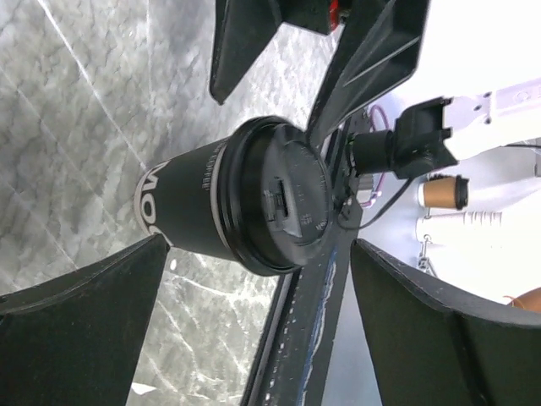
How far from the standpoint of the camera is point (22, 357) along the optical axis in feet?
0.212

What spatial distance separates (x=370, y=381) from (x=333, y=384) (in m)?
0.143

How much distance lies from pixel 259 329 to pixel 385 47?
0.900 feet

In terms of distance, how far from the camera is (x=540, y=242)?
2.260ft

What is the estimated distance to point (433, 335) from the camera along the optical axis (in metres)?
0.074

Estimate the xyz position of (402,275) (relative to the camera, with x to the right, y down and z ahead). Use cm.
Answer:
(4.0, 2.1, 9.8)

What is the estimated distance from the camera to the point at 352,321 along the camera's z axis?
0.503 meters

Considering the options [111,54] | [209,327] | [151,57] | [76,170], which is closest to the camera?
[76,170]

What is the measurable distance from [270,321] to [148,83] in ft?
0.844

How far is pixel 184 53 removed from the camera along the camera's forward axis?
0.273 meters

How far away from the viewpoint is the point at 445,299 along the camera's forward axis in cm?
8.0

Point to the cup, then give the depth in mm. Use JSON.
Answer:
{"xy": [228, 207], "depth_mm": 157}

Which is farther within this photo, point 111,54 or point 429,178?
point 429,178

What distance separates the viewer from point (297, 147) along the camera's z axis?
18.6cm

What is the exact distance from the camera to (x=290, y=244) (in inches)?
6.78

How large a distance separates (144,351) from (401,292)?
0.207 meters

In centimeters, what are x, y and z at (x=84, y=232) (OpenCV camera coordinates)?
(-11.5, 1.7, 20.6)

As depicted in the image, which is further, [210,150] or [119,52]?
[119,52]
